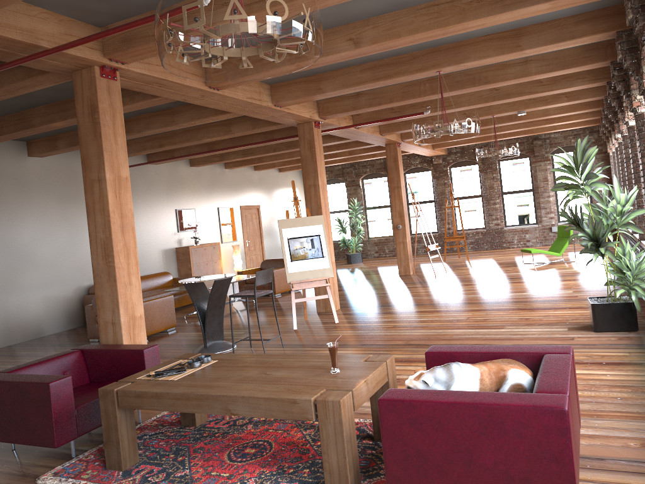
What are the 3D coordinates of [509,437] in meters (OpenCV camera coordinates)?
(0.83, 0.98, 2.47)

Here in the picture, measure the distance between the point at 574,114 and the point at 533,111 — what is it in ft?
5.38

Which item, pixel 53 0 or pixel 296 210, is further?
pixel 296 210

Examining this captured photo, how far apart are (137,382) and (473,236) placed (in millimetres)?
14548

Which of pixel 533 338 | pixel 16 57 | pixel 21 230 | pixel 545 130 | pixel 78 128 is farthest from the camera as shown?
pixel 545 130

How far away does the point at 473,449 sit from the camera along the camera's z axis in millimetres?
2538

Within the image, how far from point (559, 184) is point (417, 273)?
7.25 metres

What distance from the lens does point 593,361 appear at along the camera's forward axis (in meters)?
4.93

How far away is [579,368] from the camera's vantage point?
15.6 ft

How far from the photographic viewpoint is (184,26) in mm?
2382

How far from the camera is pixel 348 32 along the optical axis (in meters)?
5.51

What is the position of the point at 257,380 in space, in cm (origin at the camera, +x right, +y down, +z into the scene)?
(-40, 102, 346)

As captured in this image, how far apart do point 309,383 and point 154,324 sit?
5.77m

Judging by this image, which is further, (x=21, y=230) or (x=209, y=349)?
(x=21, y=230)

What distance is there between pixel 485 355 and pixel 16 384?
320 centimetres

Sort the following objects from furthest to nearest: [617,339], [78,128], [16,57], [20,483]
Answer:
1. [617,339]
2. [78,128]
3. [16,57]
4. [20,483]

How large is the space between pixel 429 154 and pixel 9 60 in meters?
13.1

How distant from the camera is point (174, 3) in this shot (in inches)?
94.7

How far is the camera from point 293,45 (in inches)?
120

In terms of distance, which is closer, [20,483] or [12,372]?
[20,483]

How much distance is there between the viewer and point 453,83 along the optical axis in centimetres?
798

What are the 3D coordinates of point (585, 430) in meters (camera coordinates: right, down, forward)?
(1.66, 1.35, 3.52)

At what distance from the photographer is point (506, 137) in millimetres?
14685
